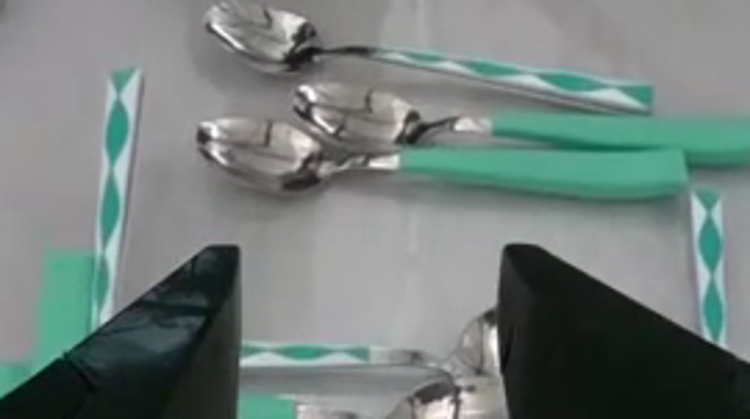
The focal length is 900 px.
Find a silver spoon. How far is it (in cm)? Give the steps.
Pixel: (268, 34)
Opposite edges: (205, 26), (633, 113)
Span in pixels = √((633 - 205)² + (113 - 26)²) = 437 px
True span ≈ 19.2 cm
Depth = focal length × true span / span in pixels = 900 × 19.2 / 437 = 39.5 cm
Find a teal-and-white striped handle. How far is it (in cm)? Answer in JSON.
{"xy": [579, 90], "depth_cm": 38.1}
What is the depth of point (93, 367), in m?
0.073
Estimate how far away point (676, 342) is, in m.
0.078
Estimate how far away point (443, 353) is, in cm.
30.9
